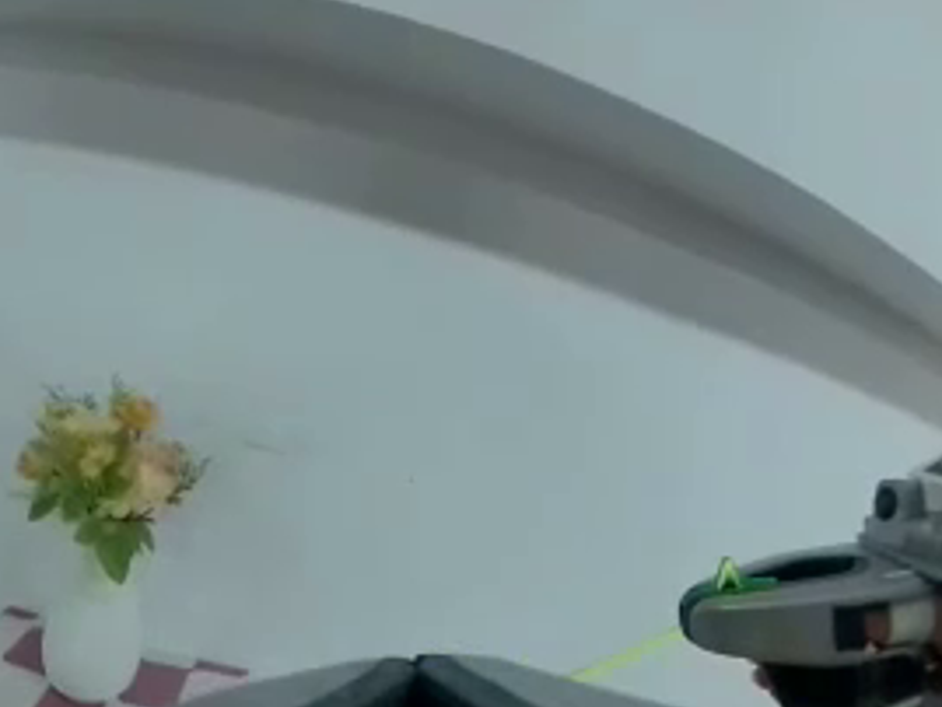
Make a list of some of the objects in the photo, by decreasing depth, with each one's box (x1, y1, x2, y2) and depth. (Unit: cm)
- white vase: [42, 550, 144, 704]; 45.0 cm
- yellow flower bouquet: [18, 378, 207, 584]; 40.9 cm

